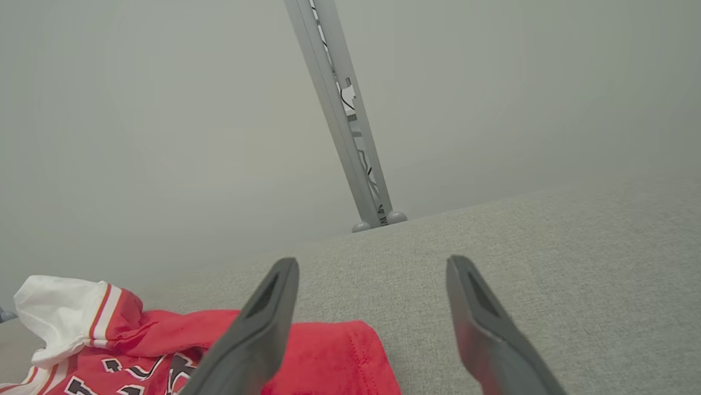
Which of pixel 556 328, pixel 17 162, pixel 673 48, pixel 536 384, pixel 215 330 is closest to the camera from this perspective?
pixel 536 384

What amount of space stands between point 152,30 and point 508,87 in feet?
1.828

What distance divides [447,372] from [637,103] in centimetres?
58.7

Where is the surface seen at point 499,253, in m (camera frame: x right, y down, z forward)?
(0.124, 0.047, 0.300)

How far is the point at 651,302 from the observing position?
0.692 ft

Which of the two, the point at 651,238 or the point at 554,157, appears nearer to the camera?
the point at 651,238

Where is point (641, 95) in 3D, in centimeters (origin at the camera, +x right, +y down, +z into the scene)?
(45.7, -16.2, 55.3)

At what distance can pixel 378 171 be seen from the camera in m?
0.660

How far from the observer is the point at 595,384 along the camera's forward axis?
17.9 centimetres

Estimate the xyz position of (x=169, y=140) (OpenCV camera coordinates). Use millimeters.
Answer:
(-315, -99, 656)

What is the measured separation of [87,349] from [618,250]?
428 mm

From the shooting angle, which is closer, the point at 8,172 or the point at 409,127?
the point at 409,127

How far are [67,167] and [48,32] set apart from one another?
0.776 feet

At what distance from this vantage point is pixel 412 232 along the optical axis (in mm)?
383

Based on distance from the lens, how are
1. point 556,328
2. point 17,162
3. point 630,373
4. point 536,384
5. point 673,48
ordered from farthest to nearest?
point 17,162 → point 673,48 → point 556,328 → point 630,373 → point 536,384

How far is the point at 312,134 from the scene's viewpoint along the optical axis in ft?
2.074

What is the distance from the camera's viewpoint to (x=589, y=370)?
0.187 meters

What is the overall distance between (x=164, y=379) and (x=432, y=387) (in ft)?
0.610

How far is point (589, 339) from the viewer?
0.665 ft

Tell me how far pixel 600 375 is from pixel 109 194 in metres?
0.798

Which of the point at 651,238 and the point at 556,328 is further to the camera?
the point at 651,238

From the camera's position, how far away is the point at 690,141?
57.6 cm

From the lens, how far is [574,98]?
0.567 meters
